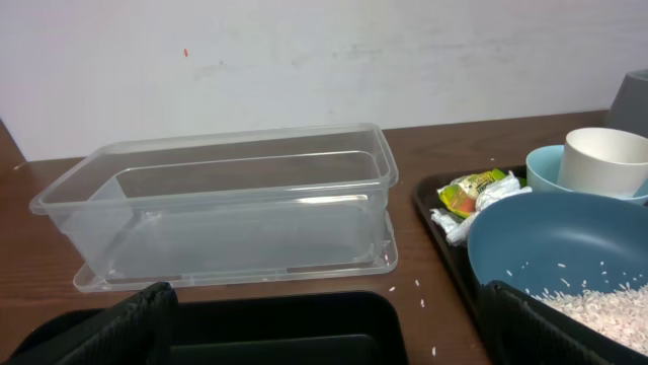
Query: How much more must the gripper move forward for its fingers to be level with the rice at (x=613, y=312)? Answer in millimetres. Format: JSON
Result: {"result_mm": 113}
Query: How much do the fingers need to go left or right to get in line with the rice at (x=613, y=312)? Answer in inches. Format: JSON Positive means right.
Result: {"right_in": 8.8}
